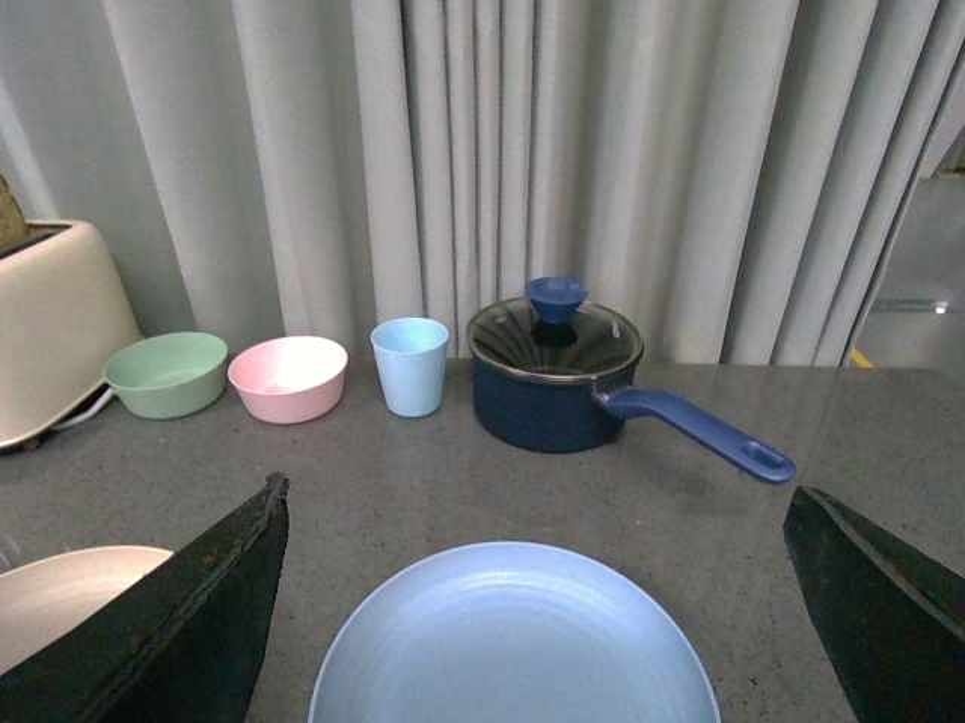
The off-center distance of the beige-grey plate at 49,595 from the gripper centerline is 29cm left.
In the wrist view, the vertical jog that puts the tool tip in line with the beige-grey plate at 49,595 is 25cm down.
The along-axis distance from the fingertips to the beige-grey plate at 49,595 works out to 18cm.
